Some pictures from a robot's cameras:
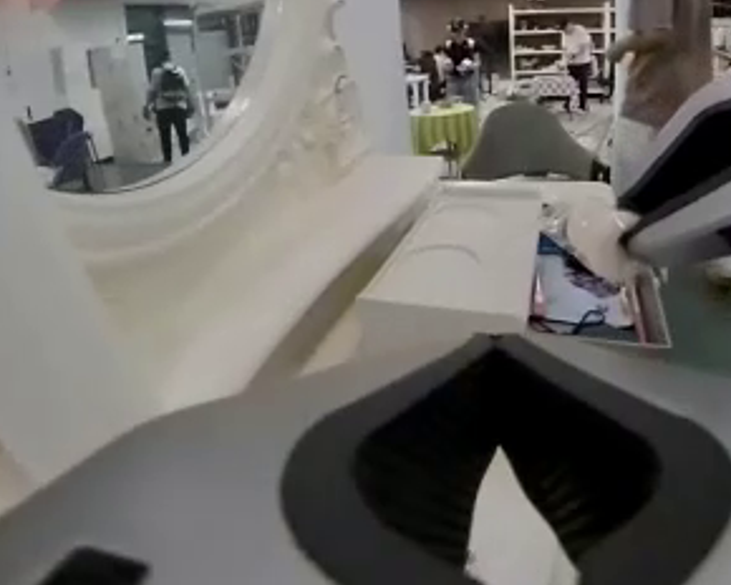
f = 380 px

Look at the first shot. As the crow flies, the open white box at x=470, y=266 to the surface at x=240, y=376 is 8.4 inches.
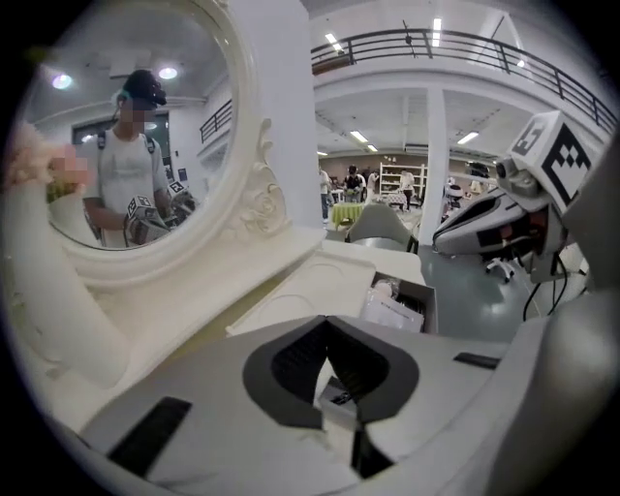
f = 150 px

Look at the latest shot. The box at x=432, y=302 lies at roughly 8.4 inches from the camera.
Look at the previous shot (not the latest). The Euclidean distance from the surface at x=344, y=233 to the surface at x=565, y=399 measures 14.1 inches.
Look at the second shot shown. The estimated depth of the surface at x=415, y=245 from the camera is 35.6 inches.
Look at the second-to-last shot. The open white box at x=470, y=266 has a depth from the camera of 14.0 inches.
